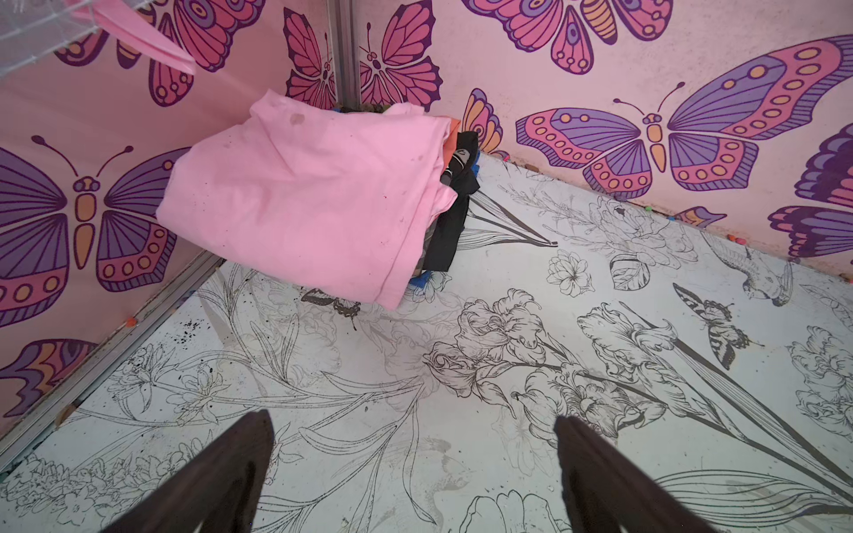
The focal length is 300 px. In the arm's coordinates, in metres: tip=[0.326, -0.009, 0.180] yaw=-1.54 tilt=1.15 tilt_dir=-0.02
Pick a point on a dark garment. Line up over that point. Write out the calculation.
Dark garment: at (445, 252)
Going straight down, the gripper lands at: (388, 481)
Gap right in the picture ≈ 0.053 m
Gap up in the picture ≈ 0.194 m
Picture right, in the arm's axes = (cos(yaw), sin(yaw)) = (cos(-1.54), sin(-1.54)) = (0.031, -1.000)
Picture up, in the arm's axes = (-sin(yaw), cos(yaw)) = (1.000, 0.031)
Move = gap right * picture right + gap up * picture up = 0.053 * (0.031, -1.000) + 0.194 * (1.000, 0.031) = (0.196, -0.047) m
Target = tip + move = (0.326, -0.009) + (0.196, -0.047) = (0.522, -0.056) m
Distance to move = sqrt(0.196^2 + (-0.047)^2) = 0.202 m
Lined up before moving (within 0.02 m)? 0.202 >= 0.02, so no
